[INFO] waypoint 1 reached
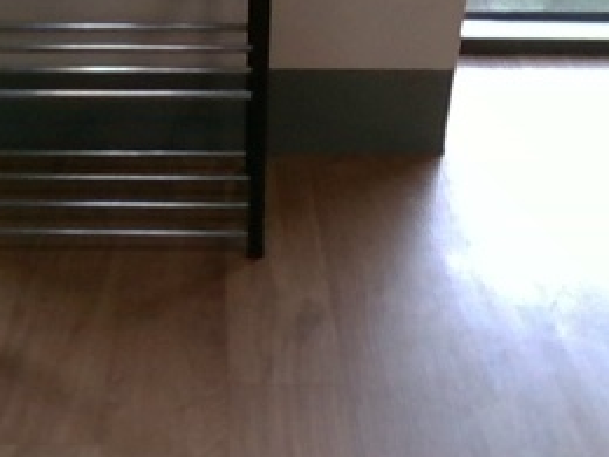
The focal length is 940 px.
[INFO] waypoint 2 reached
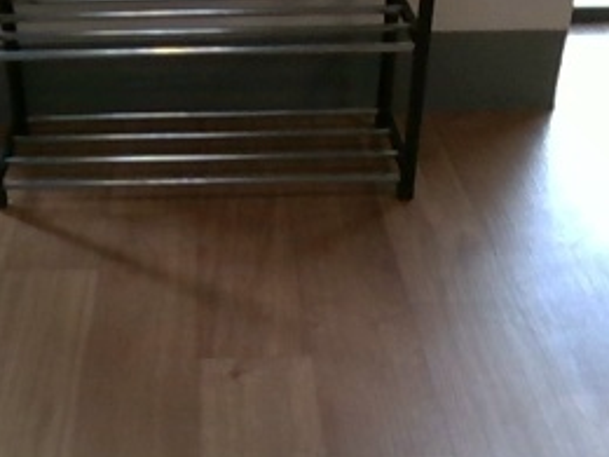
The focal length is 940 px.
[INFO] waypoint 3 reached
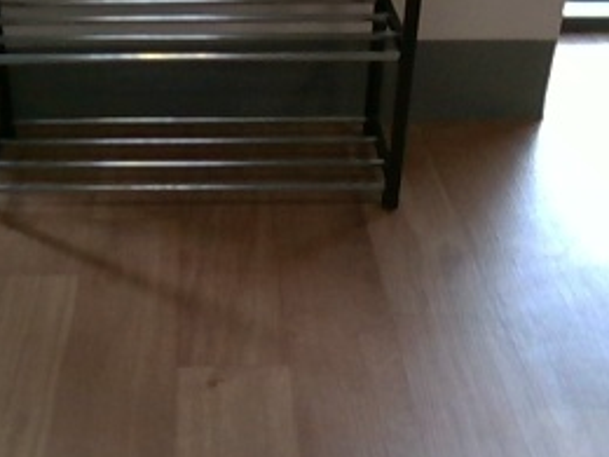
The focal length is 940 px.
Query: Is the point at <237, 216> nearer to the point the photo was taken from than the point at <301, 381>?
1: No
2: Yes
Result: 1
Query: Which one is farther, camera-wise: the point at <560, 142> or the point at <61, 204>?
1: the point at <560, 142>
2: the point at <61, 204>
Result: 1
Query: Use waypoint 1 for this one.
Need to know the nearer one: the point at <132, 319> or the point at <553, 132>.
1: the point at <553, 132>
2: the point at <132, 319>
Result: 2
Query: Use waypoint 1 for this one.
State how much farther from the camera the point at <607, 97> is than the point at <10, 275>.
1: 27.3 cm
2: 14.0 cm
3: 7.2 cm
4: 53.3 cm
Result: 4
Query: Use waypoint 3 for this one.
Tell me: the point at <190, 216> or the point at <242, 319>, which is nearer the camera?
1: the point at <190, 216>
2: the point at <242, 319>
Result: 2
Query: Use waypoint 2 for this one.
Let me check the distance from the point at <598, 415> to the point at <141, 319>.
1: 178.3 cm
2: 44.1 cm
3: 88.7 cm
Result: 2
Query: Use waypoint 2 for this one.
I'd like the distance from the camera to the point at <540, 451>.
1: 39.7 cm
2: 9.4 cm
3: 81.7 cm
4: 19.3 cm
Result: 3
